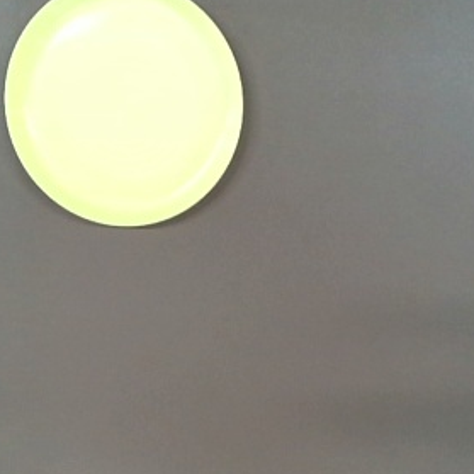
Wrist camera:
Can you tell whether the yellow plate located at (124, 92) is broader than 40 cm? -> no
